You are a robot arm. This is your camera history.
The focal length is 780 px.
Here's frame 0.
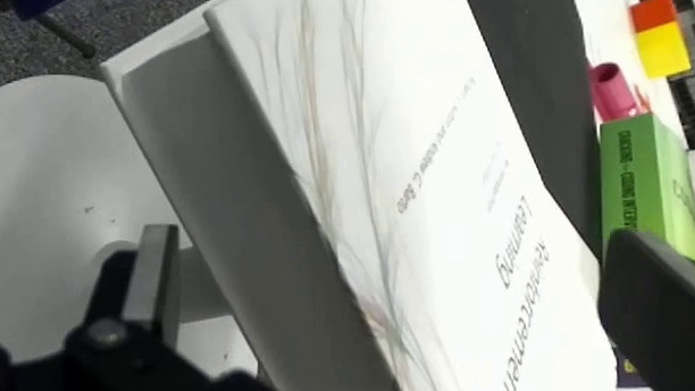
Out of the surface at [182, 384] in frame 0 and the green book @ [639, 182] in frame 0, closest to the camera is the surface at [182, 384] in frame 0.
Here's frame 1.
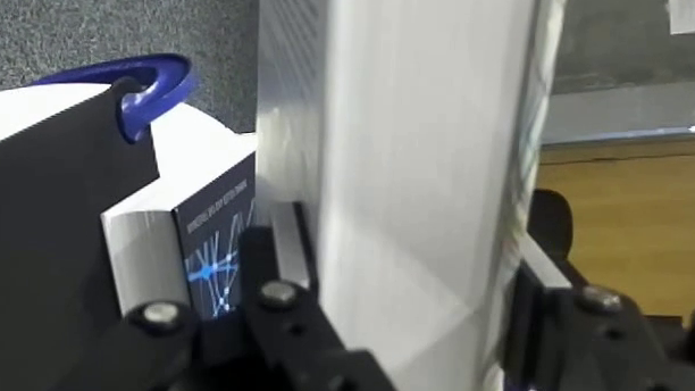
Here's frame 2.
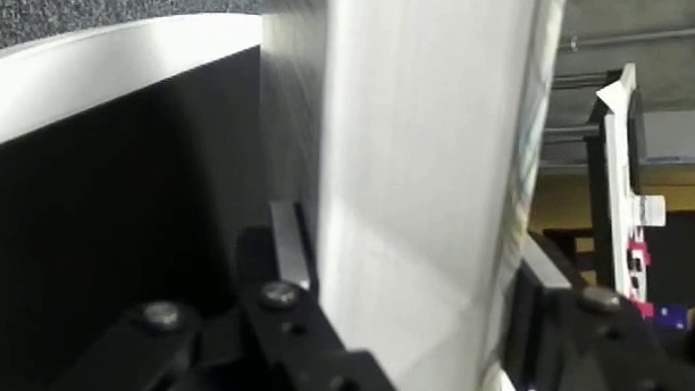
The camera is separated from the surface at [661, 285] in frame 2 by 3115 millimeters.
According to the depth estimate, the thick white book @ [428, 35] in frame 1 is 130 millimeters from the camera.
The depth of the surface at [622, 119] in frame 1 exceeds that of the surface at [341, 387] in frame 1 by 3647 millimeters.
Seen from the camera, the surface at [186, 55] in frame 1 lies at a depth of 2203 millimeters.
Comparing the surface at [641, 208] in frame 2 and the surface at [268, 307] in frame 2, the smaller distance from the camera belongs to the surface at [268, 307] in frame 2.
